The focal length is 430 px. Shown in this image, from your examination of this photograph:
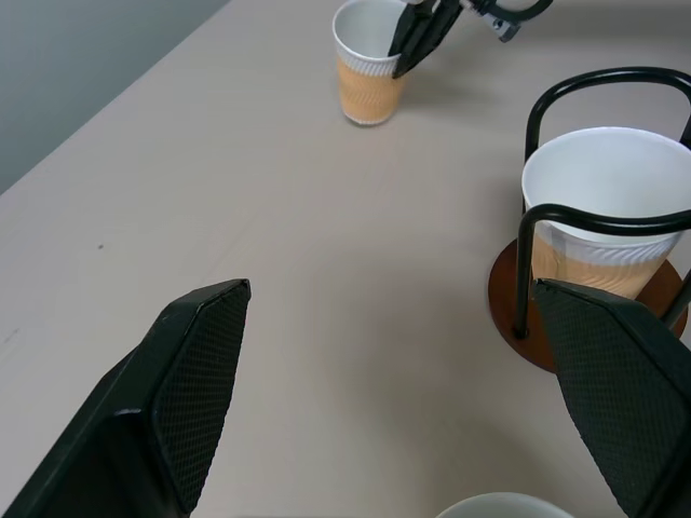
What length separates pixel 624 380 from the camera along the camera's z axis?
7.0 centimetres

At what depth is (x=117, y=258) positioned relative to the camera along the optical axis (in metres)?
0.40

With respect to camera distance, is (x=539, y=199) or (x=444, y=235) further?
(x=444, y=235)

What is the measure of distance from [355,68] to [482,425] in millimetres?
287

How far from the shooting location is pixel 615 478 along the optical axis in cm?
7.3

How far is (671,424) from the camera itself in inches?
2.38

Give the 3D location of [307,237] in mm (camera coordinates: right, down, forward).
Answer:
(-33, -19, 363)

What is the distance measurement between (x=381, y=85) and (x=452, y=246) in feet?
0.51

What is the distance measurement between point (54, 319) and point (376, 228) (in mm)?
297

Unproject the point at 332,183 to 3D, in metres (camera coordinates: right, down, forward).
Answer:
(-0.012, -0.070, 0.390)

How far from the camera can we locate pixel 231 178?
435 mm

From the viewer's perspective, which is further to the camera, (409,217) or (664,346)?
(409,217)

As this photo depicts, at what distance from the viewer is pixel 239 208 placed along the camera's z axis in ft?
1.33

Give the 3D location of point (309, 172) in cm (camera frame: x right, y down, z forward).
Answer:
(-3.5, -8.5, 40.8)

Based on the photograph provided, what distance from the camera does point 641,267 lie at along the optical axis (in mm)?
198

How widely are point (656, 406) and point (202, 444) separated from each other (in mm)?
73

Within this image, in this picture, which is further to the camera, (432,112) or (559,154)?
(432,112)

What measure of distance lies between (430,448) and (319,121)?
334 mm

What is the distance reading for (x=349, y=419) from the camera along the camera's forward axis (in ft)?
0.87

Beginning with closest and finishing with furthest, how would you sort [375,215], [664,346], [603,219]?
[664,346]
[603,219]
[375,215]

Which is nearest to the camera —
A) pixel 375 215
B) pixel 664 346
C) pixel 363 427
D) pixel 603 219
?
pixel 664 346

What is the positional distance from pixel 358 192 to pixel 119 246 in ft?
0.79

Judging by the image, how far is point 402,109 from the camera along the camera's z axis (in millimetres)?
416
